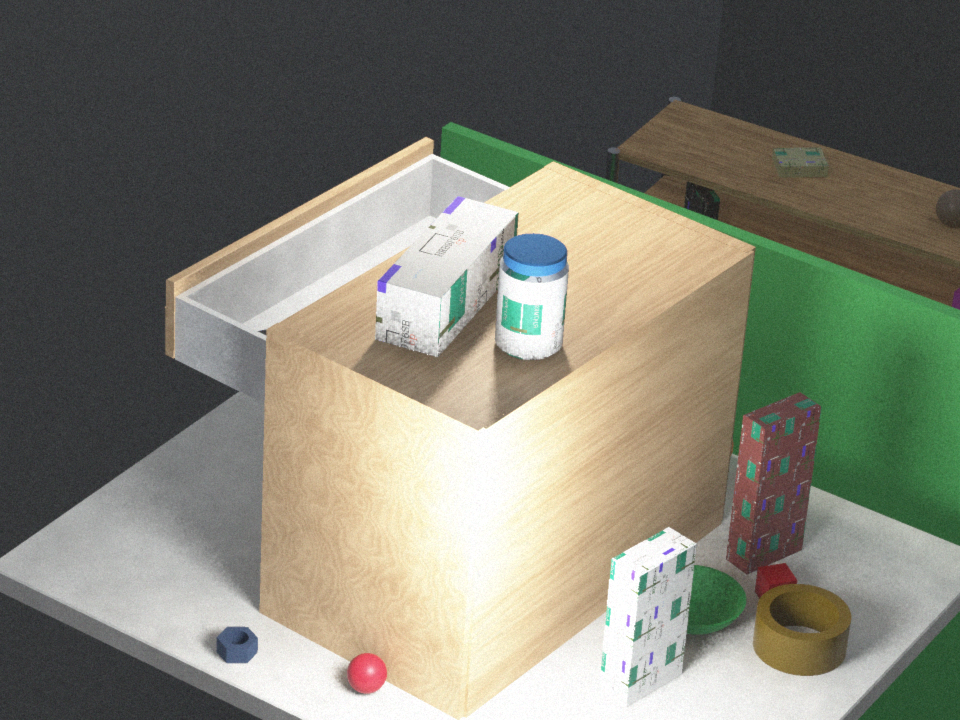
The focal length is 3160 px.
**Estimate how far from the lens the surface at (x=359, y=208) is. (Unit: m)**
approximately 3.59 metres

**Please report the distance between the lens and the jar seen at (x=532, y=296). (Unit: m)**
approximately 3.20 metres

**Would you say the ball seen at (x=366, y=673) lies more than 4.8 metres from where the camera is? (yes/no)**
no

